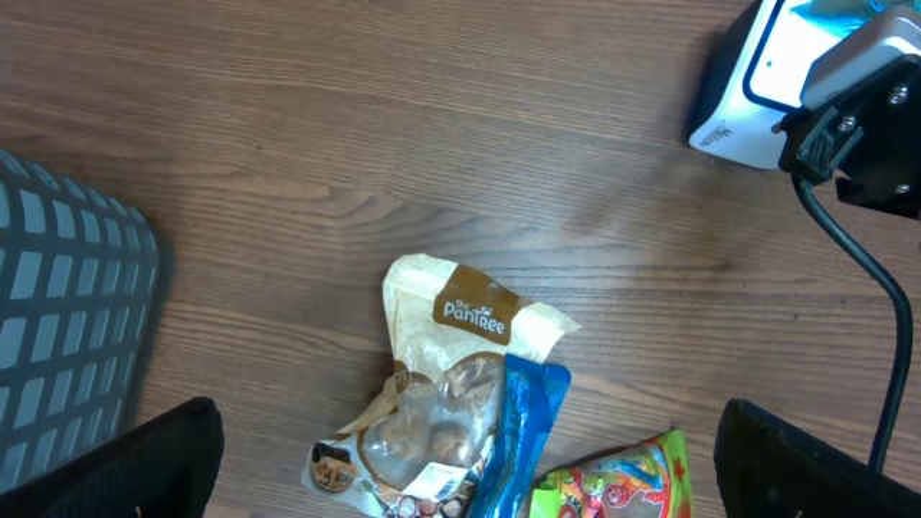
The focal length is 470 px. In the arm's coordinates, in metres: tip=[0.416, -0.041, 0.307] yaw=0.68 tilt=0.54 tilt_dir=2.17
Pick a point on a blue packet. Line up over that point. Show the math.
Blue packet: pixel (536, 382)
Spot straight below the gripper: (442, 333)
Offset right in the image ≈ 0.077 m
Offset up in the image ≈ -0.039 m
Image right, in the arm's axes = (cos(yaw), sin(yaw)) = (cos(0.68), sin(0.68)) = (0.778, 0.629)
Image up, in the arm's axes = (-sin(yaw), cos(yaw)) = (-0.629, 0.778)
Move = offset right × image right + offset up × image up = 0.077 × (0.778, 0.629) + (-0.039) × (-0.629, 0.778) = (0.084, 0.018) m
Target = tip + move = (0.416, -0.041) + (0.084, 0.018) = (0.500, -0.023) m
Distance to move = √(0.084² + 0.018²) = 0.086 m
Lined up to begin with (within 0.02 m)? 0.086 ≥ 0.02, so no
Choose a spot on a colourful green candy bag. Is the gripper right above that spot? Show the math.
Colourful green candy bag: pixel (631, 484)
Spot straight below the gripper: (442, 333)
Offset right in the image ≈ 0.151 m
Offset up in the image ≈ -0.118 m
Image right, in the arm's axes = (cos(yaw), sin(yaw)) = (cos(0.68), sin(0.68)) = (0.778, 0.629)
Image up, in the arm's axes = (-sin(yaw), cos(yaw)) = (-0.629, 0.778)
Move = offset right × image right + offset up × image up = 0.151 × (0.778, 0.629) + (-0.118) × (-0.629, 0.778) = (0.192, 0.003) m
Target = tip + move = (0.416, -0.041) + (0.192, 0.003) = (0.608, -0.038) m
Distance to move = √(0.192² + 0.003²) = 0.192 m
Lined up (within 0.02 m)? 0.192 ≥ 0.02, so no
